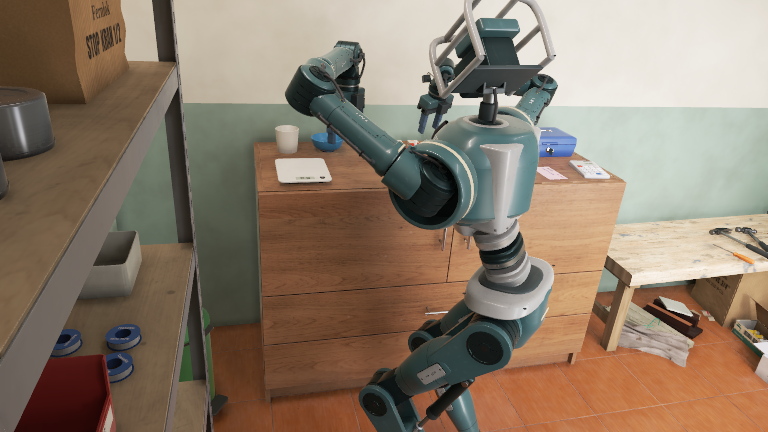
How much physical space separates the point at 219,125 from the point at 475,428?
55.07 inches

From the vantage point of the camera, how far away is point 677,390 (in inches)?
86.19

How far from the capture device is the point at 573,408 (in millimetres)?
2058

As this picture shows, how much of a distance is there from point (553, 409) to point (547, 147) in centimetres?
101.5

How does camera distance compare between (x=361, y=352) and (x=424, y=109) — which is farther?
(x=361, y=352)

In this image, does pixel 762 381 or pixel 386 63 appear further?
pixel 762 381

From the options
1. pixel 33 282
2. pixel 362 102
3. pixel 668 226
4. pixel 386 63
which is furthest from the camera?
pixel 668 226

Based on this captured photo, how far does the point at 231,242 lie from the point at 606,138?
173.7 centimetres

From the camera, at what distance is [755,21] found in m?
2.375

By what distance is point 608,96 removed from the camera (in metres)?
2.357

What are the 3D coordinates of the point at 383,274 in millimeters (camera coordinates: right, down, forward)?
(-2, 202, 1840)

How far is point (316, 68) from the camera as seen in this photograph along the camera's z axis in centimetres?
107.1

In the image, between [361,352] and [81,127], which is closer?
[81,127]

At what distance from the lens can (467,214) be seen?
1.150 m

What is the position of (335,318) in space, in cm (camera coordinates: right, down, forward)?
(-17.0, 36.0, 187.0)

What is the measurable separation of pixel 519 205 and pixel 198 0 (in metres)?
1.332

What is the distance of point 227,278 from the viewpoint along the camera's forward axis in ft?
7.500

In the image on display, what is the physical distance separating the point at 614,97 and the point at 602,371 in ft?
3.922

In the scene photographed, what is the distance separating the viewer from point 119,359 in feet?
2.717

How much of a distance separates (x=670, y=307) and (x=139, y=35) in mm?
2597

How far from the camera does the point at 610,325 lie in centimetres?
235.3

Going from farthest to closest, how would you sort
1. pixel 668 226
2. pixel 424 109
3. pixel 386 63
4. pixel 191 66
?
pixel 668 226
pixel 386 63
pixel 191 66
pixel 424 109

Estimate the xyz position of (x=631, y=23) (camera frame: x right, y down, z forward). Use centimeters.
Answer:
(103.8, -80.7, 223.5)
